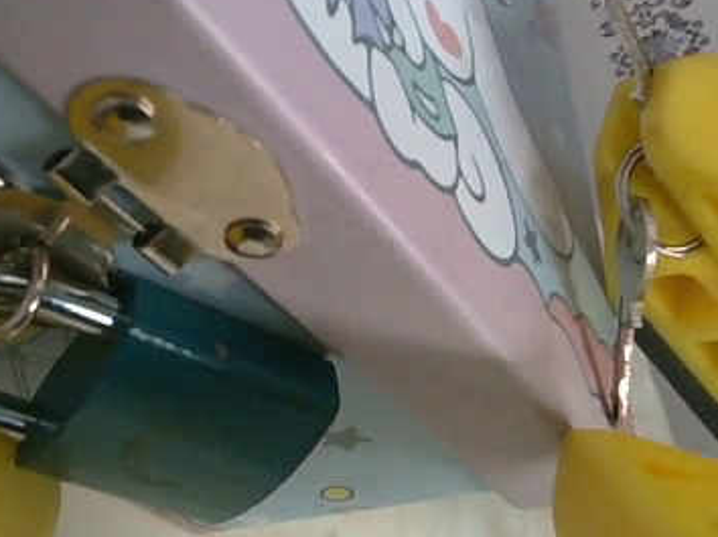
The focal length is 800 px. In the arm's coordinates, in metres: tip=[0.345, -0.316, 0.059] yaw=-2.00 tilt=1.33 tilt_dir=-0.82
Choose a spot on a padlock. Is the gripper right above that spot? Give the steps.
Padlock: at (181, 390)
Going straight down, the gripper lands at: (305, 463)
Gap right in the image ~ -0.026 m
Gap up in the image ~ -0.001 m
Image right, in the arm's axes = (cos(yaw), sin(yaw)) = (cos(-2.00), sin(-2.00)) = (-0.416, -0.909)
Image up, in the arm's axes = (-sin(yaw), cos(yaw)) = (0.909, -0.416)
Move = gap right * image right + gap up * image up = -0.026 * (-0.416, -0.909) + (-0.001) * (0.909, -0.416) = (0.010, 0.024) m
Target = tip + move = (0.345, -0.316) + (0.010, 0.024) = (0.355, -0.292) m
Length of the move = sqrt(0.010**2 + 0.024**2) = 0.026 m
Lined up (within 0.02 m)? 0.026 >= 0.02, so no
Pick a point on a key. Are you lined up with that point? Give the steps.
Key: at (635, 268)
Going straight down, the gripper lands at: (305, 463)
Gap right in the image ~ 0.023 m
Gap up in the image ~ 0.026 m
Image right, in the arm's axes = (cos(yaw), sin(yaw)) = (cos(-2.00), sin(-2.00)) = (-0.416, -0.909)
Image up, in the arm's axes = (-sin(yaw), cos(yaw)) = (0.909, -0.416)
Move = gap right * image right + gap up * image up = 0.023 * (-0.416, -0.909) + 0.026 * (0.909, -0.416) = (0.014, -0.032) m
Target = tip + move = (0.345, -0.316) + (0.014, -0.032) = (0.359, -0.348) m
Length of the move = sqrt(0.014**2 + (-0.032)**2) = 0.035 m
Lined up (within 0.02 m)? 0.035 >= 0.02, so no
